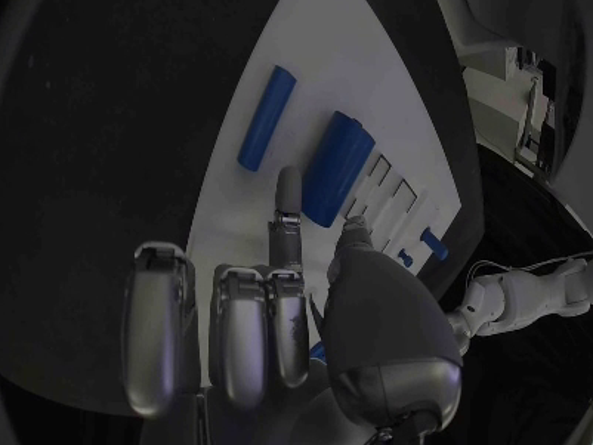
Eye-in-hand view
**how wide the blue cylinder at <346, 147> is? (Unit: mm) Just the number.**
30

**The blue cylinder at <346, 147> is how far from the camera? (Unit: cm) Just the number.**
12

